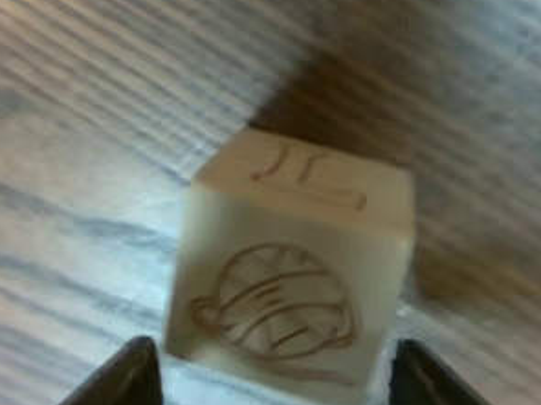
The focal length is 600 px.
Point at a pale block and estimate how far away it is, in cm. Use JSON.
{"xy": [298, 235], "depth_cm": 8.1}
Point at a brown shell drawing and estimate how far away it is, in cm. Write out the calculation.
Pixel: (276, 310)
Edges: (222, 270), (345, 346)
Size in the image = sqrt((345 - 222)^2 + (346 - 270)^2) = 145 px
Real size ≈ 2.0 cm
Distance = focal length * real size / size in the image = 600 * 2.0 / 145 = 8.3 cm
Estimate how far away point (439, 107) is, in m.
0.099
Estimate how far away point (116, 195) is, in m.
0.116
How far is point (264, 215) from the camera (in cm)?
8.1
